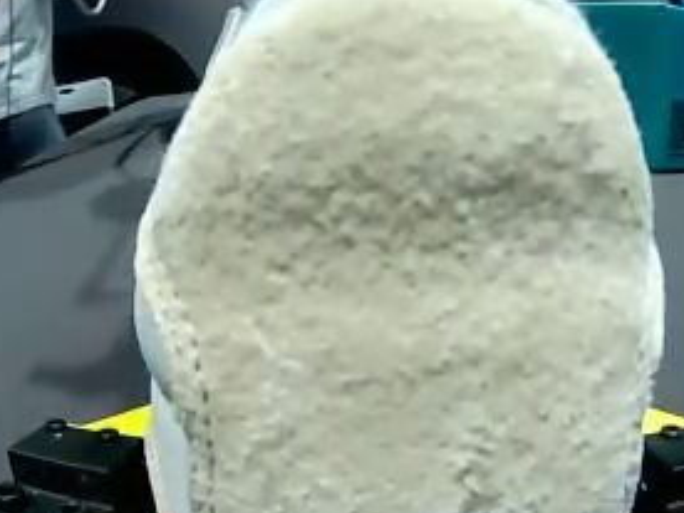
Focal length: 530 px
Of the two, the surface at column 682, row 434 and the surface at column 110, row 100, the farther is the surface at column 110, row 100.
Of the two, the surface at column 662, row 395 and the surface at column 95, row 506, the farther is the surface at column 662, row 395.
Of the two, the surface at column 48, row 261 and the surface at column 677, row 447, the farther is the surface at column 48, row 261.
The picture puts the surface at column 229, row 100 at a depth of 0.053 m.
